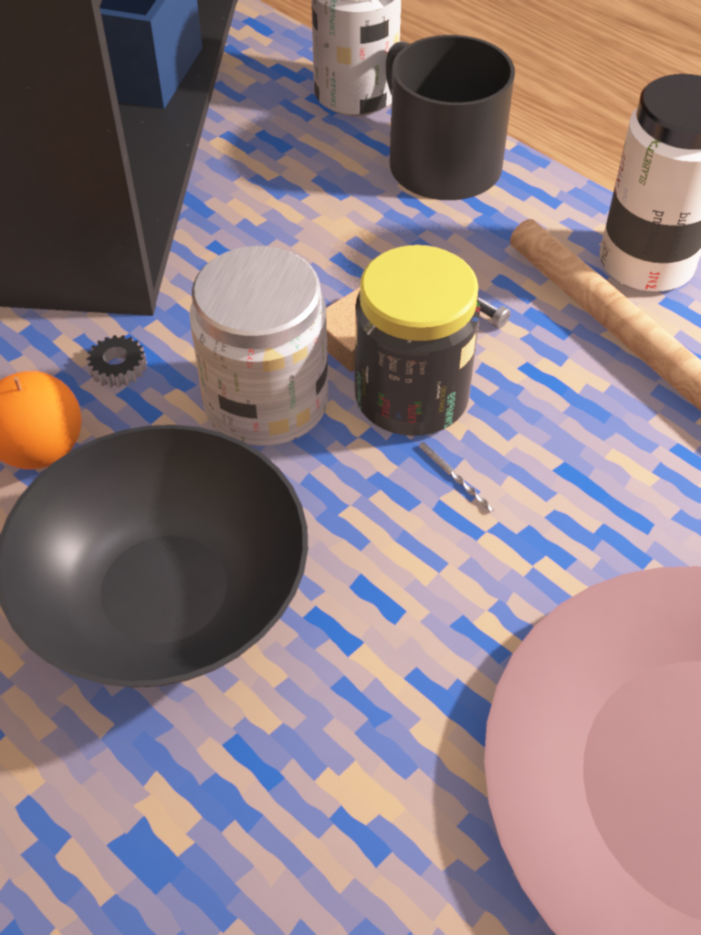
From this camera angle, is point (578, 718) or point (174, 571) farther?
point (174, 571)

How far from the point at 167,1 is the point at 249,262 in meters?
0.332

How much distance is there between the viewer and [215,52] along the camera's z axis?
0.967m

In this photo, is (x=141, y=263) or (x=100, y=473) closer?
(x=100, y=473)

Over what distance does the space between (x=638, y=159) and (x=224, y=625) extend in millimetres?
399

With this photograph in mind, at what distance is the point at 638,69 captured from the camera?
214.5cm

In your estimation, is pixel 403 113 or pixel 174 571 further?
pixel 403 113

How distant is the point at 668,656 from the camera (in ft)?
2.033

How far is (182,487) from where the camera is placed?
0.675 meters

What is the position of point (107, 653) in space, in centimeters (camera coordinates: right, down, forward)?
(-13.4, 10.2, 61.6)

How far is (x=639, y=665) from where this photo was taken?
0.616 meters

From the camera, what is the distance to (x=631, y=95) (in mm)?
2095

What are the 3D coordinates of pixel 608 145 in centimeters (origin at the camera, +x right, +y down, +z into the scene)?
(46.2, -57.6, 200.2)

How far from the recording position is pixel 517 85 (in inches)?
83.25

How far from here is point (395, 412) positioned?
2.294ft

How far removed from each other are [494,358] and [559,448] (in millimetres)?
87

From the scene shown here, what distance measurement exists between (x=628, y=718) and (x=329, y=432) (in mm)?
258
